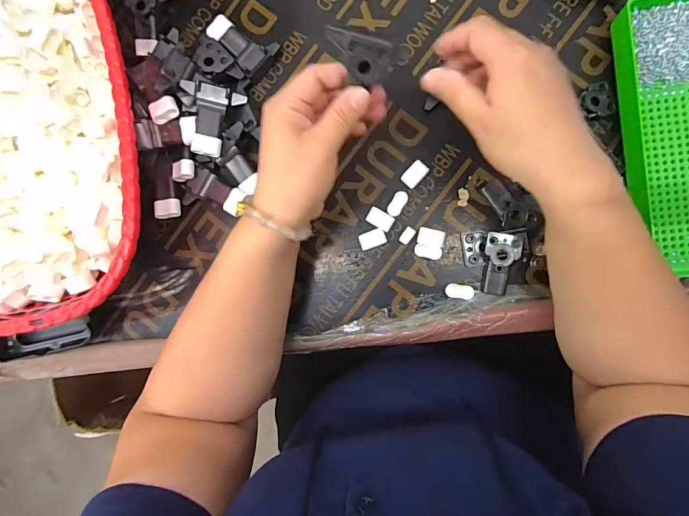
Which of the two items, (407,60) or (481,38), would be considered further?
(407,60)

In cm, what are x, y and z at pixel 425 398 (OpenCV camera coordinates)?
(7.9, 13.5, 37.3)

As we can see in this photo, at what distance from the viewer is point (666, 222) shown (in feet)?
1.149

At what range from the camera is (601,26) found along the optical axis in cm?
37.1

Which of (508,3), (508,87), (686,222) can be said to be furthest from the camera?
(508,3)

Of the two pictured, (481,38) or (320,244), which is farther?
(320,244)

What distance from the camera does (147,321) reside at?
42.9cm

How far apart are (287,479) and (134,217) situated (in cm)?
24.3

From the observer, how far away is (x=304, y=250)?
409mm

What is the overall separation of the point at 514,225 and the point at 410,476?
24.3 centimetres

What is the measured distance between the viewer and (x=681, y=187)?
34.8 cm

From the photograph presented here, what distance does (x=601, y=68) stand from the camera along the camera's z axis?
37.1 centimetres

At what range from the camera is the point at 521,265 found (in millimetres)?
377

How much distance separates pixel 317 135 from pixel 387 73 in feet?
0.496

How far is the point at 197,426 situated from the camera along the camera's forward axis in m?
0.347

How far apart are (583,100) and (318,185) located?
270mm

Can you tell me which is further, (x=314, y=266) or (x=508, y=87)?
(x=314, y=266)

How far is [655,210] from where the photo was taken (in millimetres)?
352

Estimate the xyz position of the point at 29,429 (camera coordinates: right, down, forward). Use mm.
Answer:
(-948, 518, 1221)

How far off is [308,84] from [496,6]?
230 mm

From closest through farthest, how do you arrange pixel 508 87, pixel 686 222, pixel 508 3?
pixel 508 87 < pixel 686 222 < pixel 508 3

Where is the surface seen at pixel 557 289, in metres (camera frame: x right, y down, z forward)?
(0.179, 0.026, 0.322)

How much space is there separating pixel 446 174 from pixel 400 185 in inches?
1.86
